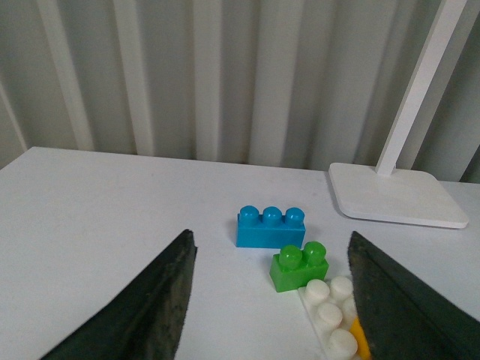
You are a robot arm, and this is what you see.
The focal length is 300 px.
> Distance of the green plastic brick at (x=294, y=266) from the gripper fingertips (inches)?
I estimate 10.5 inches.
